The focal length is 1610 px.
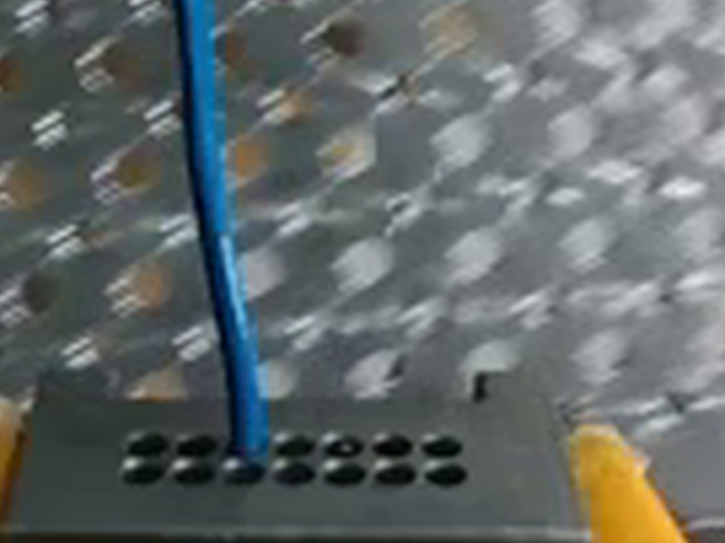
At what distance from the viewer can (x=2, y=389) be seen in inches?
11.12

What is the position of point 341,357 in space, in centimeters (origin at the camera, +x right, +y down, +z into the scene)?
(-0.4, 1.5, 28.3)

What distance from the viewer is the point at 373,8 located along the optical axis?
0.280 m

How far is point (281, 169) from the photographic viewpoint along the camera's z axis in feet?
0.922

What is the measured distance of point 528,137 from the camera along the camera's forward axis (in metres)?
0.282

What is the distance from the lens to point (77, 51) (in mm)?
279

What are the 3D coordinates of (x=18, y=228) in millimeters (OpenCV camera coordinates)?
(-60, -8, 280)

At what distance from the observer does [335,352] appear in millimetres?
283

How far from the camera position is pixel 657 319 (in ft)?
0.933

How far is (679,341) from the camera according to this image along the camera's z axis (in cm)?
28.5

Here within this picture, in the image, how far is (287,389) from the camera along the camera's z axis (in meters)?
0.284
